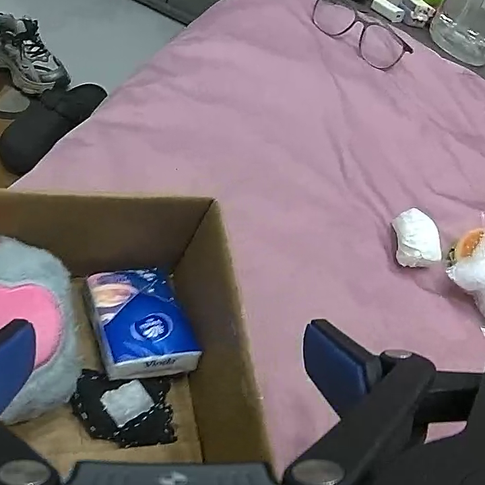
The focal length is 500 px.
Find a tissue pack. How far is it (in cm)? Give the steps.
Pixel: (143, 321)
Opposite edges: (96, 336), (184, 311)
Apparent size = sqrt((184 - 96)^2 + (336 - 311)^2) = 91 px
Physical size: about 5.5 cm
Depth = focal length * physical size / apparent size = 500 * 5.5 / 91 = 30.2 cm
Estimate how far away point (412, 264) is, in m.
0.384
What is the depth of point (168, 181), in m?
0.399
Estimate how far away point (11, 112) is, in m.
1.044
